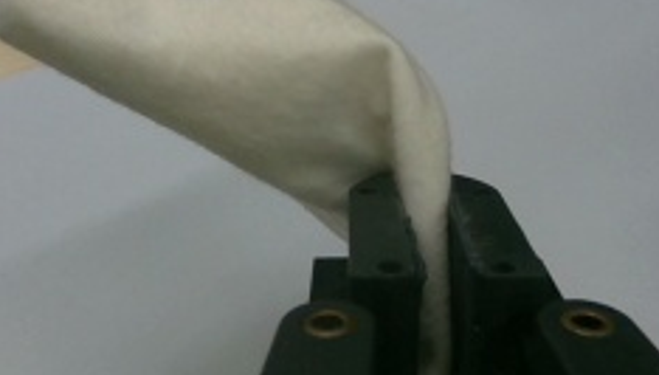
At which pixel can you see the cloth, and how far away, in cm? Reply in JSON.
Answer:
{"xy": [237, 69], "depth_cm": 10.5}

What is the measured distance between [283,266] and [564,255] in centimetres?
13.6

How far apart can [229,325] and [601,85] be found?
28.1 cm

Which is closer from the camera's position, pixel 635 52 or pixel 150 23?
pixel 150 23

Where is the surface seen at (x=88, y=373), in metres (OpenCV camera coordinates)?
(-0.096, 0.075, 0.251)

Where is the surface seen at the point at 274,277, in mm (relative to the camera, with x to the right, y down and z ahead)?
(-25, 41, 283)

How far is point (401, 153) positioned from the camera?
10.3 centimetres

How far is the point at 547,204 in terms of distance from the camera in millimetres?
314

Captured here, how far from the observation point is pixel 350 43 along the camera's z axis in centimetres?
10.2

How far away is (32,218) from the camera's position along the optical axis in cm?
31.0

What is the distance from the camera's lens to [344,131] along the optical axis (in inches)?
4.45

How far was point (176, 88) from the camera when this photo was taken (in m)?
0.106

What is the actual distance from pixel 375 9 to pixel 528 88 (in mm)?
136

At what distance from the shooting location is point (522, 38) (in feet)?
1.412

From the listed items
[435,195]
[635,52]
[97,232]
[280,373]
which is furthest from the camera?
[635,52]

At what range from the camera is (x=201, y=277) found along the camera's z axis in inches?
11.17

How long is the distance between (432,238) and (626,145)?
0.297m

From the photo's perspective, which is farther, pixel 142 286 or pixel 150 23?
pixel 142 286
